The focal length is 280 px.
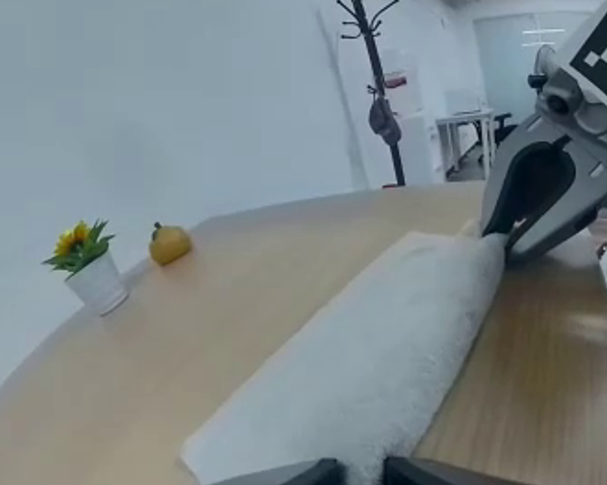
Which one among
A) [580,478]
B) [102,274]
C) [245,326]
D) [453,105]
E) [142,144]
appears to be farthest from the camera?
[453,105]

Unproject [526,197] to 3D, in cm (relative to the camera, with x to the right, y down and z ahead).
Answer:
(18.5, -5.0, 19.7)

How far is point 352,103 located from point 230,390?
1.888 meters

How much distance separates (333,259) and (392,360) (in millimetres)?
189

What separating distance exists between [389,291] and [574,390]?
13.7 cm

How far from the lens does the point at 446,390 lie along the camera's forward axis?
11.7 cm

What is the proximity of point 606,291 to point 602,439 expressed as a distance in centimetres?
12.4

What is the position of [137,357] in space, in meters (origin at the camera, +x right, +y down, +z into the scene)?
(-0.201, 0.122, 0.292)

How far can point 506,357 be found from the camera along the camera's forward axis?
120 mm

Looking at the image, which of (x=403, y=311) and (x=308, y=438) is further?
(x=403, y=311)

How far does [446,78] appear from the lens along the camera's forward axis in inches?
131.40

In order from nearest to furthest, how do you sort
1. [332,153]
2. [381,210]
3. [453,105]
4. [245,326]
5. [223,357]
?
[223,357], [245,326], [381,210], [332,153], [453,105]

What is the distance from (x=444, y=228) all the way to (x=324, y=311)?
0.181m

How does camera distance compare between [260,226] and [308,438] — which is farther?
[260,226]

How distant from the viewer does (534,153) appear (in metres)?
0.178

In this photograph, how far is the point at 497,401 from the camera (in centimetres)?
10.0

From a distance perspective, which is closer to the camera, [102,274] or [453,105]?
[102,274]

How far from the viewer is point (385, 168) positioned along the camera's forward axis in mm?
1991

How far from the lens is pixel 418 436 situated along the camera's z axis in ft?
0.325

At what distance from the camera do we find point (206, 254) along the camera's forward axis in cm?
56.9

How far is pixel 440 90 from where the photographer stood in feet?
10.224

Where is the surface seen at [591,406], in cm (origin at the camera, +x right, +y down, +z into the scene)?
(13.6, 6.9, 7.2)

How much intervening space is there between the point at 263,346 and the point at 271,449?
103 millimetres
